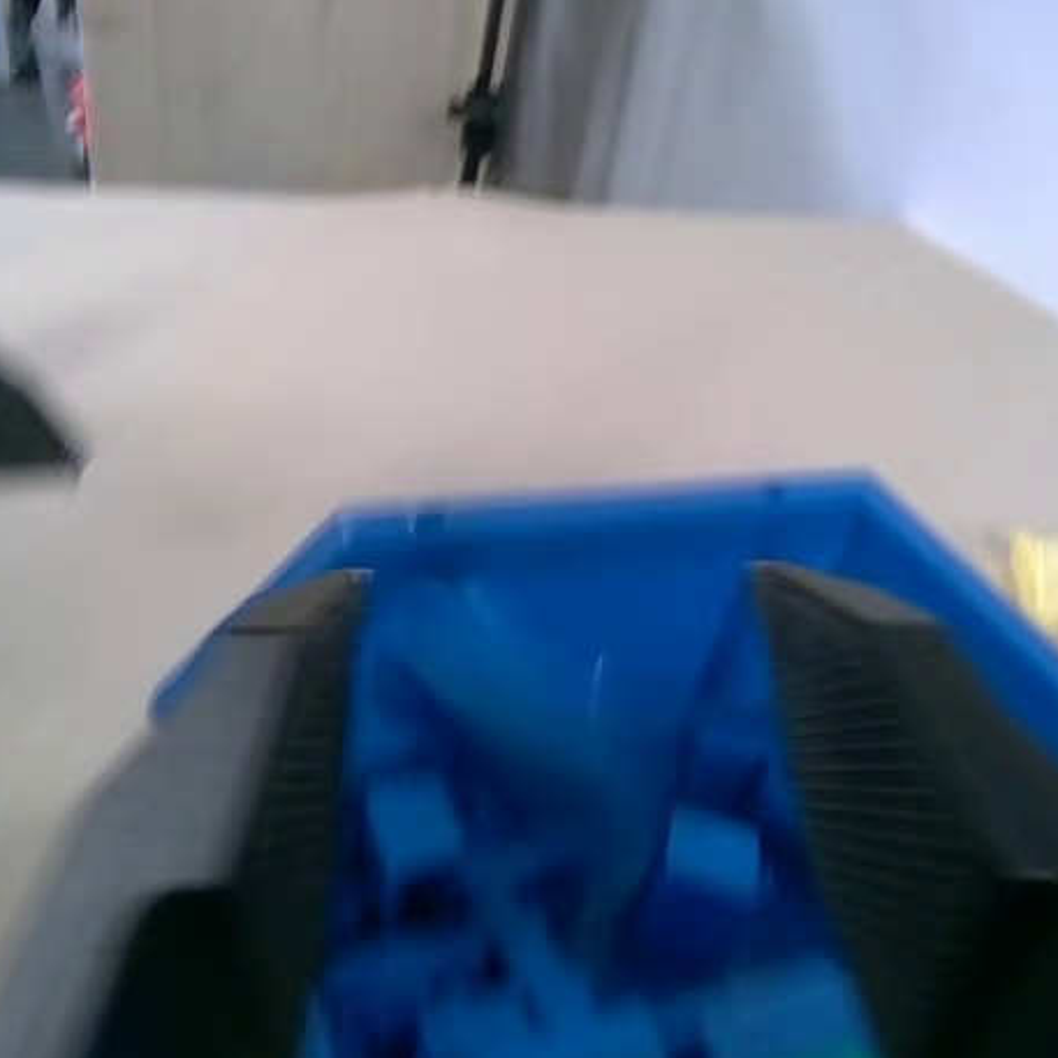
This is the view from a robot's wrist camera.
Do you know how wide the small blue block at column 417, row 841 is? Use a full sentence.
The small blue block at column 417, row 841 is approximately 19 mm in width.
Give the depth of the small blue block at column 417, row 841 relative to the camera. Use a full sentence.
From the viewpoint of this photo, the small blue block at column 417, row 841 is 184 mm away.
